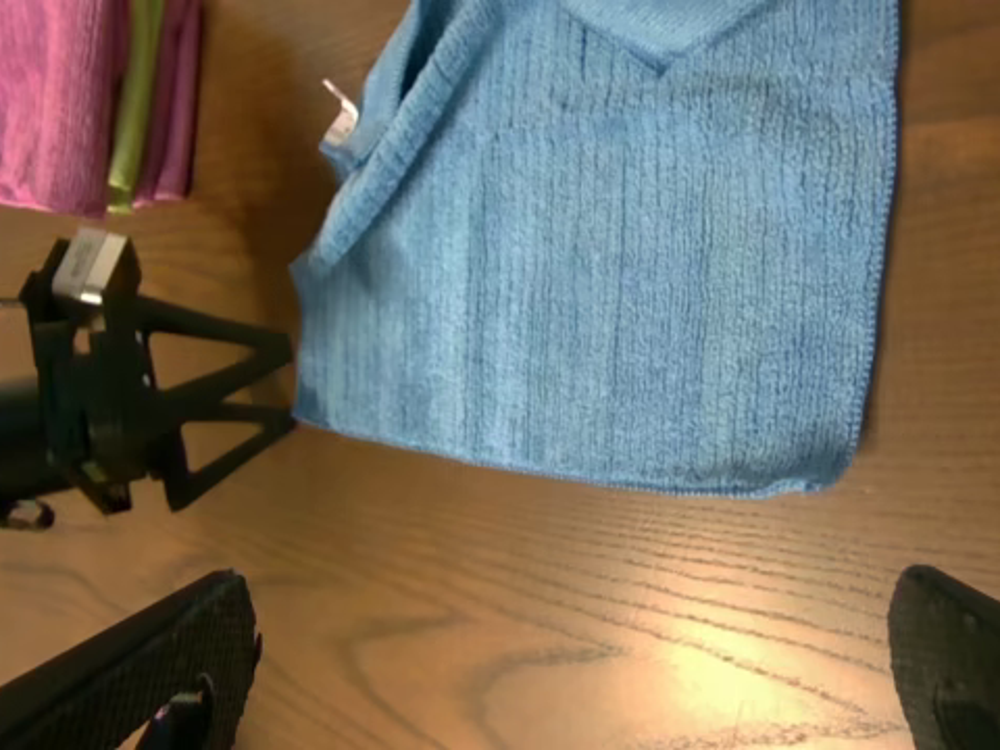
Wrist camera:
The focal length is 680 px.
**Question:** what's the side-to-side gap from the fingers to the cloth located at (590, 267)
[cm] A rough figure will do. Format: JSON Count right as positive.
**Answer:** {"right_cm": 1}

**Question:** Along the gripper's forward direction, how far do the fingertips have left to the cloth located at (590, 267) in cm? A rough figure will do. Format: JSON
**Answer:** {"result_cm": 21}

